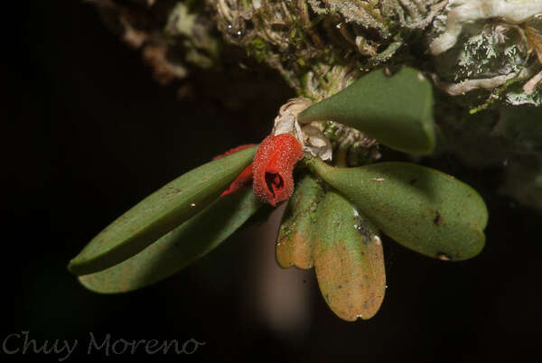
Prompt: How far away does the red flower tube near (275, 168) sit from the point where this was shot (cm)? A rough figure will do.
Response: ~9 cm

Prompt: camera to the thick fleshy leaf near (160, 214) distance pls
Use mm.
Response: ~82 mm

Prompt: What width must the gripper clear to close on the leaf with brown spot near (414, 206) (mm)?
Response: ~10 mm

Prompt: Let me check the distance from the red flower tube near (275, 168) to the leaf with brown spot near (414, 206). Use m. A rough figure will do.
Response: ~0.02 m

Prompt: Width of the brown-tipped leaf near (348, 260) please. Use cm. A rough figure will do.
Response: ~1 cm

